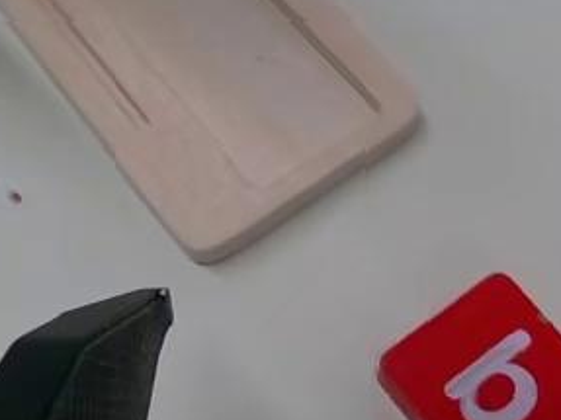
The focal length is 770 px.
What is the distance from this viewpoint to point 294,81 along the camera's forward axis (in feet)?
0.540

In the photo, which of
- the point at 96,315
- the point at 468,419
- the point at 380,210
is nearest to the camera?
the point at 96,315

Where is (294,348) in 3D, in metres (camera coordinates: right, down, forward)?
(0.003, 0.026, 0.143)

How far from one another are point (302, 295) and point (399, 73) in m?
0.055

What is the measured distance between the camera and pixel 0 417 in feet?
0.222

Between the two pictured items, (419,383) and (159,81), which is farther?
(159,81)

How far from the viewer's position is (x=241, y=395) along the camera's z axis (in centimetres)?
13.9

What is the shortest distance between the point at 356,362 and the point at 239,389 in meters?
0.022

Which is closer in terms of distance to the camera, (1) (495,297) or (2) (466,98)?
(1) (495,297)

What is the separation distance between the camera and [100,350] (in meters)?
0.079

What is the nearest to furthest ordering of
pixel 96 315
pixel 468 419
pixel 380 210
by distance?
pixel 96 315
pixel 468 419
pixel 380 210

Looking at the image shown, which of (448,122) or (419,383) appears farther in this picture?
(448,122)

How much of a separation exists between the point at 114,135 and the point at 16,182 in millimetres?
22

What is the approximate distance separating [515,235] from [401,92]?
0.038 m

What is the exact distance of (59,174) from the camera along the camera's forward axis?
16.1 cm

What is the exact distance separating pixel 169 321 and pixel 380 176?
6.8 centimetres

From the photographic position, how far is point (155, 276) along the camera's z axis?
5.90 inches

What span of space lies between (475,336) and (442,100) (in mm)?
58

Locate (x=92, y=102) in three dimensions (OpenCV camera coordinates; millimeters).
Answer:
(-38, -22, 165)

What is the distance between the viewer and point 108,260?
152mm

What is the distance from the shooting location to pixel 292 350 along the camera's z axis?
0.143 metres

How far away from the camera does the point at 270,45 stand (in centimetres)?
16.9

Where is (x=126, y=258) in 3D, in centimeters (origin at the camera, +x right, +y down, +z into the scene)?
(-2.9, 1.0, 15.2)
